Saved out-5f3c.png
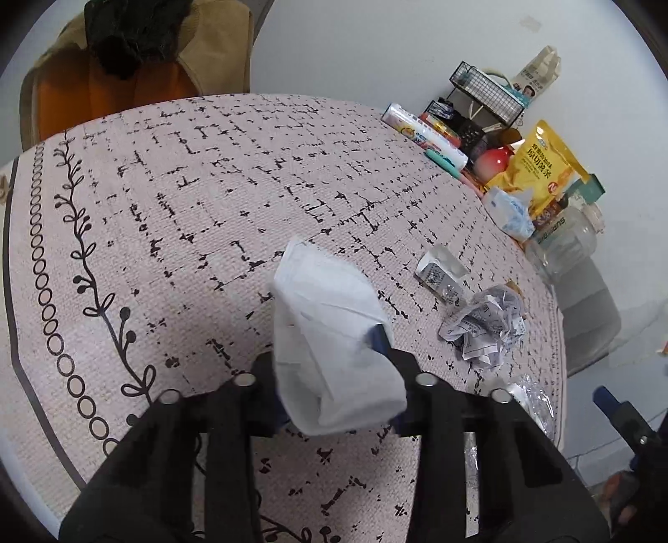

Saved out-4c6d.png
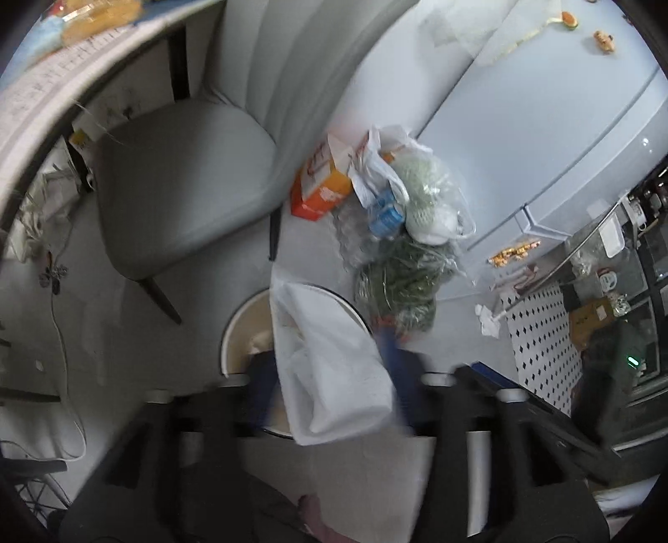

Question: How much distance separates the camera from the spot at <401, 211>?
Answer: 68.1 centimeters

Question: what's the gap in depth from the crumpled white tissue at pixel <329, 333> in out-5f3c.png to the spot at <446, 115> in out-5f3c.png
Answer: 60.1 centimeters

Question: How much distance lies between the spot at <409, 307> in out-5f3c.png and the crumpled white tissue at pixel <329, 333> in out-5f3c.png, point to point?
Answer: 11.2 centimeters

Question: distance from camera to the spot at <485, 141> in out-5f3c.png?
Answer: 63.3 centimeters

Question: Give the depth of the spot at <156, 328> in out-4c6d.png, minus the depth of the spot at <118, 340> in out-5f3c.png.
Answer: 55.9 centimeters

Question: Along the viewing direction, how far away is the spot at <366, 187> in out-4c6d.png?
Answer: 77.1 centimeters

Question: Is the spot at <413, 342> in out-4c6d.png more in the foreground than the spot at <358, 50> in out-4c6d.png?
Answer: no

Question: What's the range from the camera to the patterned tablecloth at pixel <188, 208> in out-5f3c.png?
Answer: 14.3 centimeters

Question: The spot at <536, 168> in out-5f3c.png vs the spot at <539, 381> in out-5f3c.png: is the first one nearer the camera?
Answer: no

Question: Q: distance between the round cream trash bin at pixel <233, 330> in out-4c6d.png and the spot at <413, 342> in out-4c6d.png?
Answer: 75.5 centimeters

